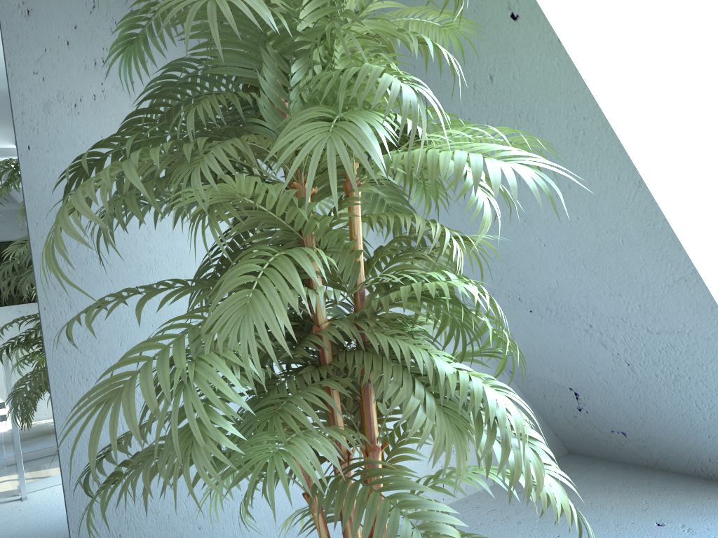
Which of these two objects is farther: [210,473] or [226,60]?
[226,60]

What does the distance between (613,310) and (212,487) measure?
1719mm

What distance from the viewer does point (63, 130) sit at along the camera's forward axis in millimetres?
1942

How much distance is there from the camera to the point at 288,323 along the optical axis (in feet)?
2.93

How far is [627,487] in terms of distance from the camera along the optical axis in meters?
2.55

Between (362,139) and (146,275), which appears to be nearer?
(362,139)

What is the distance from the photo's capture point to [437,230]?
1.21 metres

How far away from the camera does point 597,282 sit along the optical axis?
2.09 m

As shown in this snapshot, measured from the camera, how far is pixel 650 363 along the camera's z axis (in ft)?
7.29

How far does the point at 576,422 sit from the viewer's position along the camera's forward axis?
284cm

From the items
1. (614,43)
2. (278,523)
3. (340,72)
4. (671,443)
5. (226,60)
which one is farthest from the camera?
(671,443)

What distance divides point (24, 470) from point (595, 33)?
6.59 ft

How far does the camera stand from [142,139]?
3.67 feet

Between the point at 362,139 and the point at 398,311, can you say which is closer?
the point at 362,139

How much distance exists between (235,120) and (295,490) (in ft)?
4.82

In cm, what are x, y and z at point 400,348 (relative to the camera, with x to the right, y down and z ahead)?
(7, 14, 110)

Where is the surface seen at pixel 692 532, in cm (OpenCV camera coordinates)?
(112, 89, 209)

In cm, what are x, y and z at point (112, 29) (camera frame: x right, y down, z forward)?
(-81, -79, 205)

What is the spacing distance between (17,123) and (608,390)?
7.61 ft

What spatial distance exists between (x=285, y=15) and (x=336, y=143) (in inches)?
11.6

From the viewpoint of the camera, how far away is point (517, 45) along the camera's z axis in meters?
1.63

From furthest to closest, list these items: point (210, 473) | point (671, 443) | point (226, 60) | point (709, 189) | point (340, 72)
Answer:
point (671, 443) > point (709, 189) > point (226, 60) > point (340, 72) > point (210, 473)

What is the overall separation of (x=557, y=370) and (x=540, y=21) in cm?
155
